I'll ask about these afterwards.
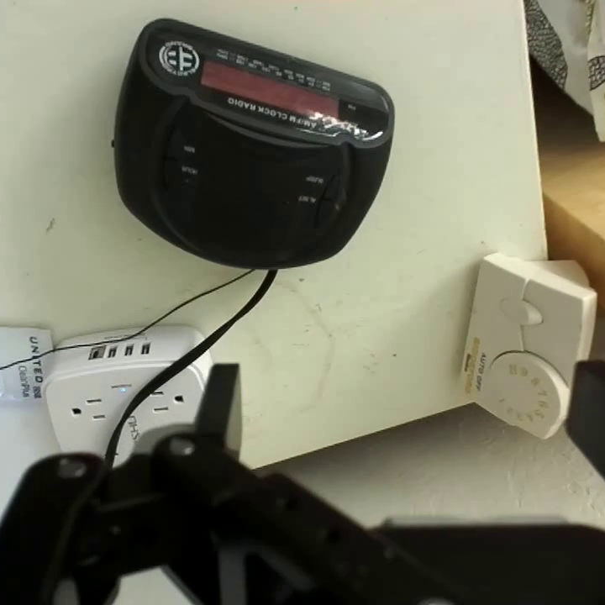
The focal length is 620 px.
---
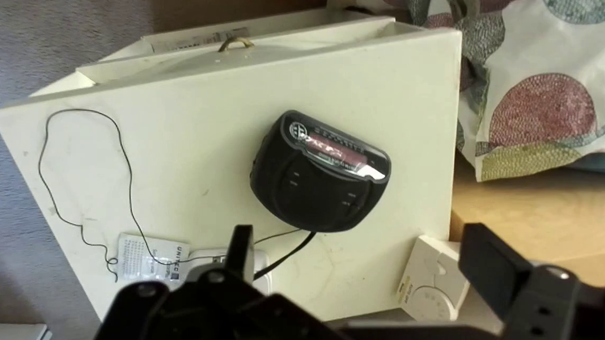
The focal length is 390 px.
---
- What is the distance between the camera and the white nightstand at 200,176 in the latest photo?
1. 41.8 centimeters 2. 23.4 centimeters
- 1
